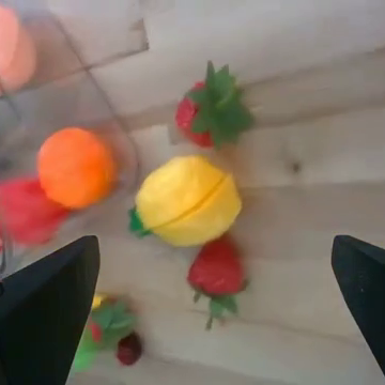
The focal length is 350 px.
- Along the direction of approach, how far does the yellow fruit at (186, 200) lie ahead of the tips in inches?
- 2.5 inches.
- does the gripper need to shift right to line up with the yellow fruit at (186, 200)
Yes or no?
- no
